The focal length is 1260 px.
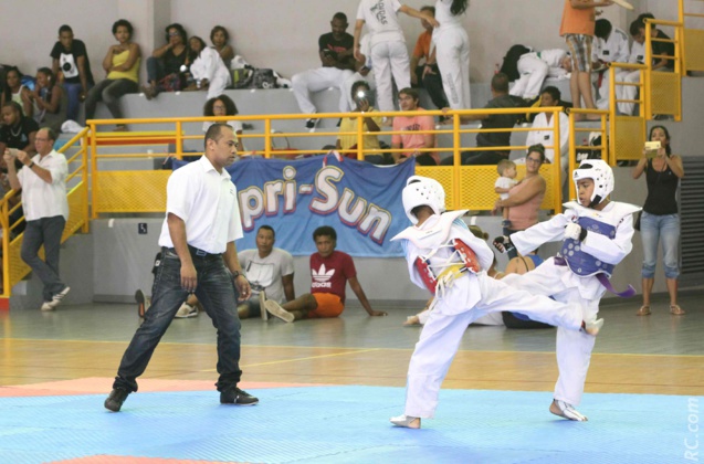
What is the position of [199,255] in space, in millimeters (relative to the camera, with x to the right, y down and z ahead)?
(-1144, 178, 9430)

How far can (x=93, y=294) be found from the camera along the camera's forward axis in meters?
21.1

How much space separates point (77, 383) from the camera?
36.4 ft

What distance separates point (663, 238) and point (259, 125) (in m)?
8.83

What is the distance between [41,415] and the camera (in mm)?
9250

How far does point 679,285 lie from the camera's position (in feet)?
68.3

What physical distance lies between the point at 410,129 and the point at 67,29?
8.93m

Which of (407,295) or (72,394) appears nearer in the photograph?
(72,394)

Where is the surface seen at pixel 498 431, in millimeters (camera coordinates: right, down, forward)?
(972, 1320, 8320)

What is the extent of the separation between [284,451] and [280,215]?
39.4ft

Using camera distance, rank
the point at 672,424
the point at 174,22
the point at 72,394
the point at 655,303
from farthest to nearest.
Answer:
the point at 174,22, the point at 655,303, the point at 72,394, the point at 672,424

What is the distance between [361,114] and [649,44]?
4535mm

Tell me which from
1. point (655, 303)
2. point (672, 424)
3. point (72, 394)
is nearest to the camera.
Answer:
point (672, 424)

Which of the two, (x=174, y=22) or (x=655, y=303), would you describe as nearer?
(x=655, y=303)

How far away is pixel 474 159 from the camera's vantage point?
18.7m

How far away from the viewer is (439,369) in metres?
8.53

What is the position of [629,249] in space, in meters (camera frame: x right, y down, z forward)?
(2.00, 0.12, 9.07)

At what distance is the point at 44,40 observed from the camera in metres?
27.6

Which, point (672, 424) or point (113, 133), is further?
point (113, 133)

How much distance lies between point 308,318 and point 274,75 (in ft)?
25.5

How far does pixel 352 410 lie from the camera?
9305mm

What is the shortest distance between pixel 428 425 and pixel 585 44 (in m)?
11.4

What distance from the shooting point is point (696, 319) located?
1598 cm
